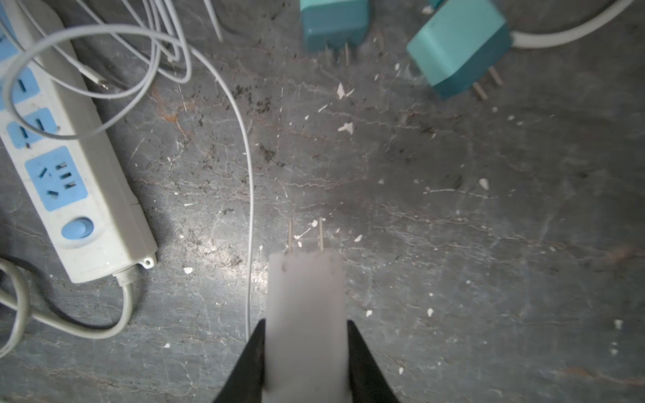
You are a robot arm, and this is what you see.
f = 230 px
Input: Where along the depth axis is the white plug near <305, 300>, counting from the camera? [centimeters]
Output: 7.5 cm
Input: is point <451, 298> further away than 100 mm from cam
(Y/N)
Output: Y
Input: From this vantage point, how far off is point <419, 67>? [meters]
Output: 0.155 m
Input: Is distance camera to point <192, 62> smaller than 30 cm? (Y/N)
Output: Y
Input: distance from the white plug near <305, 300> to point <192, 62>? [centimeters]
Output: 17.6 cm
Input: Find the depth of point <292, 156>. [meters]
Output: 0.173 m
